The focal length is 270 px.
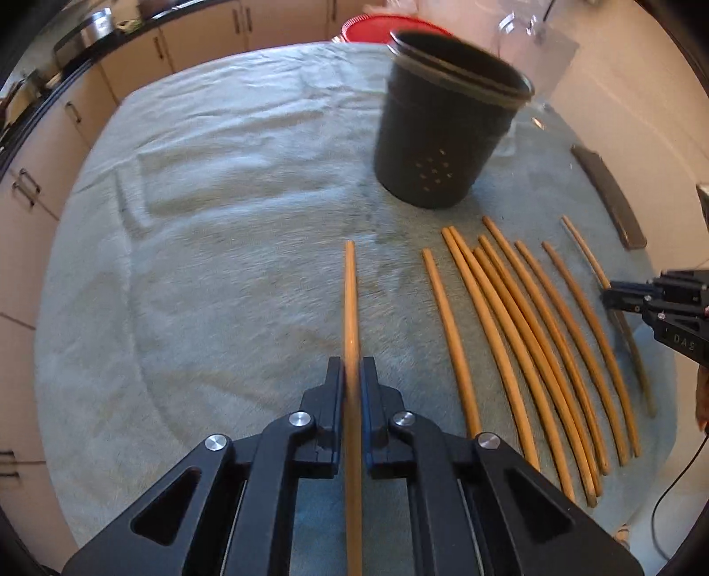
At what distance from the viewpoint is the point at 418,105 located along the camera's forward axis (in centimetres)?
10.7

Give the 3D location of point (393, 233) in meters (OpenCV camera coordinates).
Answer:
(0.025, -0.038, 0.163)

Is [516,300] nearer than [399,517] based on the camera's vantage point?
No

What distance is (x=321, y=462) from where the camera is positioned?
0.197 feet

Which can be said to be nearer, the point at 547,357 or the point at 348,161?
the point at 547,357

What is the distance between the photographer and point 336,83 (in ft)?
0.734

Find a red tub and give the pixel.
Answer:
(376, 26)

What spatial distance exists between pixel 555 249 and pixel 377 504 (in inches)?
8.77

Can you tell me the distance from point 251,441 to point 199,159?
0.209 meters

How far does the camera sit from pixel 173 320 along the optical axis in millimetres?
132

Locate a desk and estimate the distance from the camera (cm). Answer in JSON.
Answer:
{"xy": [222, 185], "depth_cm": 16.6}

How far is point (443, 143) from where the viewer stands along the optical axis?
4.77 inches

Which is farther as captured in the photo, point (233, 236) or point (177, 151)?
point (177, 151)

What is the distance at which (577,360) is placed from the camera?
146mm

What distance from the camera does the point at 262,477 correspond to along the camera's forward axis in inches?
1.91

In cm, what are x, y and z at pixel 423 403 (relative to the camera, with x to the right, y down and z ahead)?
(3.7, 5.7, 13.1)

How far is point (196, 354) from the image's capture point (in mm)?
128

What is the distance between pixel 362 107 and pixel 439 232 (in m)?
0.148

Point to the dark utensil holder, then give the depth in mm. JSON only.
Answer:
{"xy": [438, 133], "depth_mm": 116}

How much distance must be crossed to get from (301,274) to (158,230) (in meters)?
0.112
